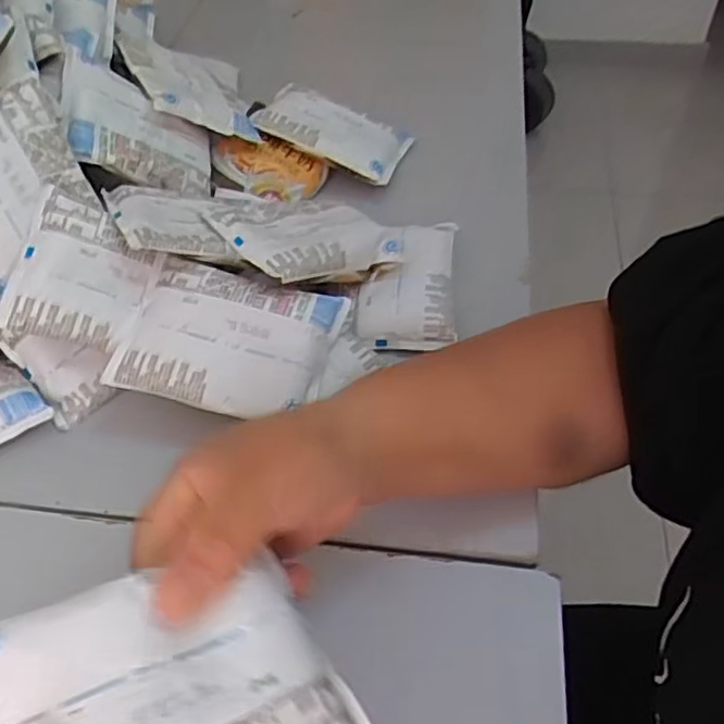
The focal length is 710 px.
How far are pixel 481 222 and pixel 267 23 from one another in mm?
432

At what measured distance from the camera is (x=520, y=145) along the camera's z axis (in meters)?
1.035

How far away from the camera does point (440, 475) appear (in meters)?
0.359

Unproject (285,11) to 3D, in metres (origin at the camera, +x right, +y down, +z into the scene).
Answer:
(-0.096, -0.437, 0.881)

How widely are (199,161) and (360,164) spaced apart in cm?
13.7

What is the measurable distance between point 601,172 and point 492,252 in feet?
3.020

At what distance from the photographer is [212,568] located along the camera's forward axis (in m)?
0.261

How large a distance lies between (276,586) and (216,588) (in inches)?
1.16

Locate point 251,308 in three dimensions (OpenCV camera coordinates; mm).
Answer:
(-69, -34, 443)

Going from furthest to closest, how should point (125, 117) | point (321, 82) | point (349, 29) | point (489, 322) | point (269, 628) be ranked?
point (489, 322) > point (321, 82) > point (349, 29) > point (125, 117) > point (269, 628)

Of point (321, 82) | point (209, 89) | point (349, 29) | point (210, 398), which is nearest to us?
point (210, 398)

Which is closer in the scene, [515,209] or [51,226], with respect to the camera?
[51,226]

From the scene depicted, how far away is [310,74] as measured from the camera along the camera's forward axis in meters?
1.015

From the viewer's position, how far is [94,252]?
0.448m

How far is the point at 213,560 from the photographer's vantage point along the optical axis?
261mm

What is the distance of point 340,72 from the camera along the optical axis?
1029mm

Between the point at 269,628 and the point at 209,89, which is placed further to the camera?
the point at 209,89

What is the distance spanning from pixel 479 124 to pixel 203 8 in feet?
1.286

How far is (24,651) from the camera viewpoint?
9.10 inches

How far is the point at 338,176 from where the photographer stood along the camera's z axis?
600 millimetres

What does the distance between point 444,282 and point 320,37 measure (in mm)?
581

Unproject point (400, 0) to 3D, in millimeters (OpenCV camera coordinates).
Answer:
(51, -480, 938)

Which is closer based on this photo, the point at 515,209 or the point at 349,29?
the point at 349,29
